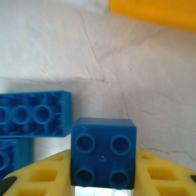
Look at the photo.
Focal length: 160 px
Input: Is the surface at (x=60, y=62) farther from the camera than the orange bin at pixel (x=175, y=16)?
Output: Yes
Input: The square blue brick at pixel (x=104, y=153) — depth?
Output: About 7.4cm
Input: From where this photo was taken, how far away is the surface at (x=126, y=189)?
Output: About 6.6cm
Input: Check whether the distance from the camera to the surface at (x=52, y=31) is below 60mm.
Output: No
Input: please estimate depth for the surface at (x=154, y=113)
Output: About 12.2cm
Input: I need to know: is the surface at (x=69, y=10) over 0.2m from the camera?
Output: No
